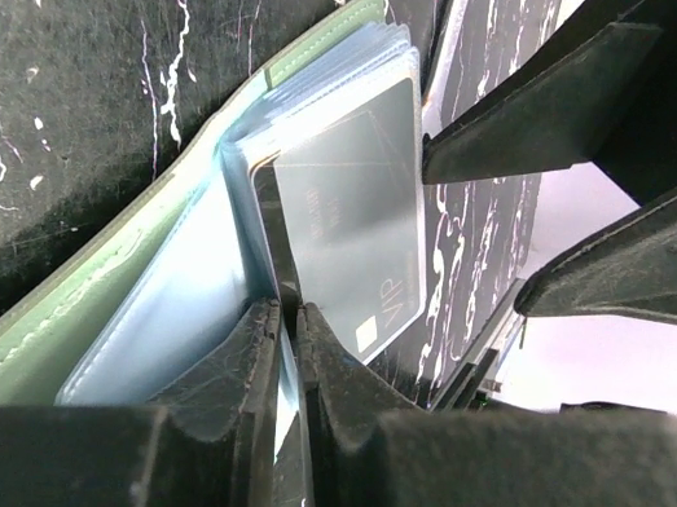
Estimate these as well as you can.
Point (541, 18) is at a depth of 457 mm.
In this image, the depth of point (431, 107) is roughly 239 mm.
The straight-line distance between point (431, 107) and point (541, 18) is 281 mm.
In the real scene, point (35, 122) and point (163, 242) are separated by 31 mm, point to point.
